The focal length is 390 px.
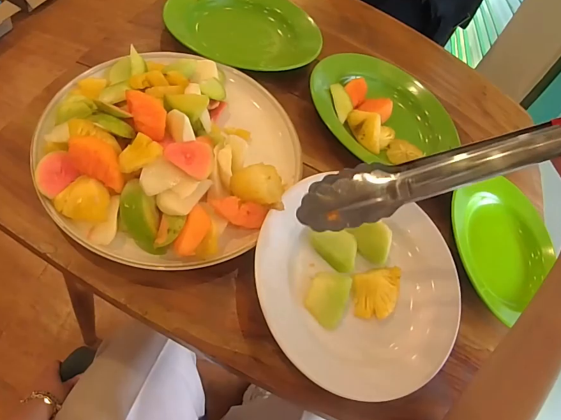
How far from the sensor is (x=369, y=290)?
0.356m

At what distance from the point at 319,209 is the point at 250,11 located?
13.72 inches

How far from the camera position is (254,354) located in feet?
1.004

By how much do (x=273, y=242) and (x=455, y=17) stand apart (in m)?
0.760

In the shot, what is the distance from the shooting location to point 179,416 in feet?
1.471

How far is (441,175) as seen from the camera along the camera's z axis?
0.265 meters

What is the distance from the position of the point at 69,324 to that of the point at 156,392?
0.624 meters

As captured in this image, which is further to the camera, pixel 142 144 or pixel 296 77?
pixel 296 77

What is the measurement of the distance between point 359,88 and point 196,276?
1.075 ft

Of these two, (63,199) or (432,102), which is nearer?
(63,199)

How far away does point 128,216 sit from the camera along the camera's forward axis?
0.975ft

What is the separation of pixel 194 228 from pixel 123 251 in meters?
0.066

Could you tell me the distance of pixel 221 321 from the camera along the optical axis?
1.020 feet

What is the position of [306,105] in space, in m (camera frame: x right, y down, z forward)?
(0.035, -0.129, 0.475)

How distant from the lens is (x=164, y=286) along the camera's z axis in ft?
1.008

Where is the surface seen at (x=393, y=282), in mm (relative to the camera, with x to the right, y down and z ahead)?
(111, 68, 365)

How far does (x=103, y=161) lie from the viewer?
11.38 inches

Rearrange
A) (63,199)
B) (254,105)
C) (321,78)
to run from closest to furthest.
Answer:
(63,199), (254,105), (321,78)

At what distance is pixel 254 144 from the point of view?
40.3 centimetres

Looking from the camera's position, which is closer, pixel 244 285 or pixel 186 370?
pixel 244 285

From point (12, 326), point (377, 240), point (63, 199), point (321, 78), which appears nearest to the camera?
point (63, 199)

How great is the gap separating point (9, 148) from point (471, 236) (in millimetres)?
524

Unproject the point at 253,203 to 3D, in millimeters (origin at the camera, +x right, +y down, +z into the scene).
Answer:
(-23, -5, 336)
